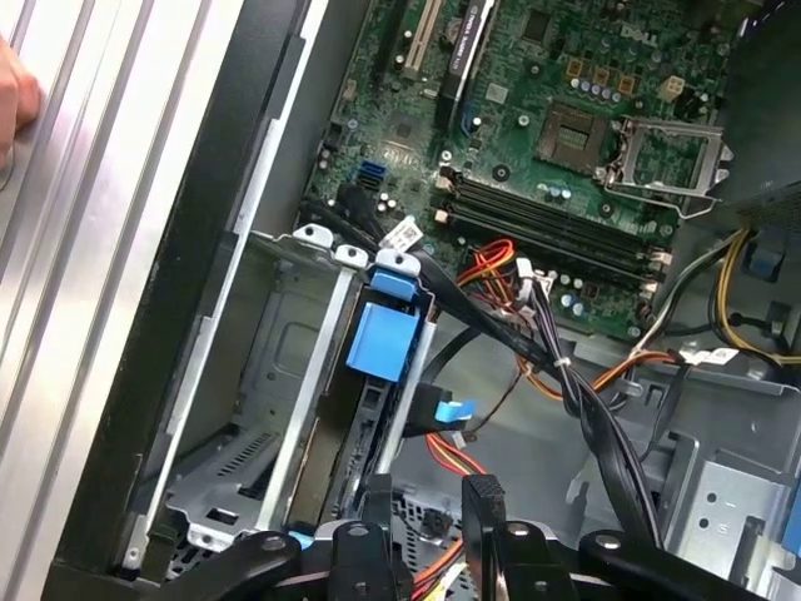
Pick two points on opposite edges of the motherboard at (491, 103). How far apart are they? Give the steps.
Physical size ≈ 24.9 cm
Edges: (354, 55), (715, 182)
Size in pixels = √((715 - 354)² + (182 - 55)²) = 383 px
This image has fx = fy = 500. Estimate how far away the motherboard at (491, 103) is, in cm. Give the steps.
Depth = focal length · physical size / size in pixels = 500 · 24.9 / 383 = 32.5 cm
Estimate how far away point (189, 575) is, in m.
0.094
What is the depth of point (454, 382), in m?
0.348
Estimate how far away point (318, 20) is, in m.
0.183
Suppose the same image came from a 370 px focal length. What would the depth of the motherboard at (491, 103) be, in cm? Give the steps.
Depth = focal length · physical size / size in pixels = 370 · 24.9 / 383 = 24.1 cm
